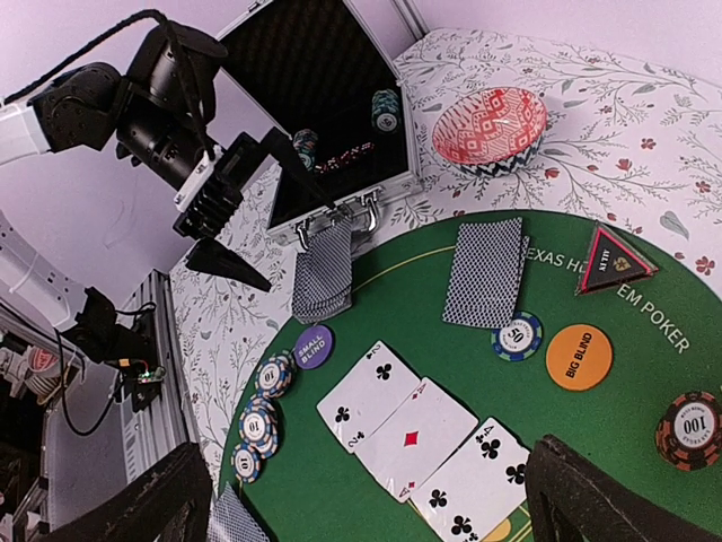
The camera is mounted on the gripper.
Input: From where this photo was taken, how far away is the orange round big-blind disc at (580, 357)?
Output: I'd estimate 236 millimetres.
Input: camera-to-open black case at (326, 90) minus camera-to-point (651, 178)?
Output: I'd say 263 millimetres.
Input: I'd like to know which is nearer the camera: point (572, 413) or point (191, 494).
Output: I'd say point (191, 494).
